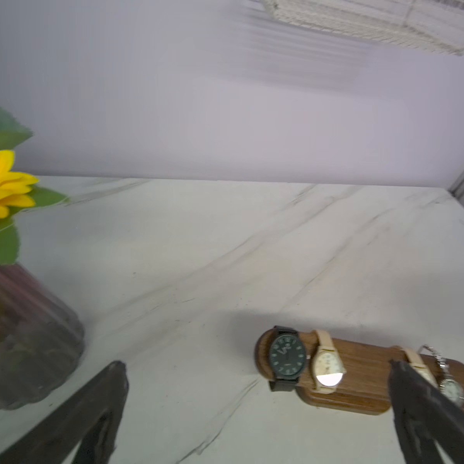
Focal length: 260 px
**In order to align with the black watch at (287, 357), should the arm translate left or right? Format: JSON**
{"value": "right"}

**In the direction the gripper is pointing, how far off is the black watch at (287, 357) (meters)? Format: JSON**
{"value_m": 0.120}

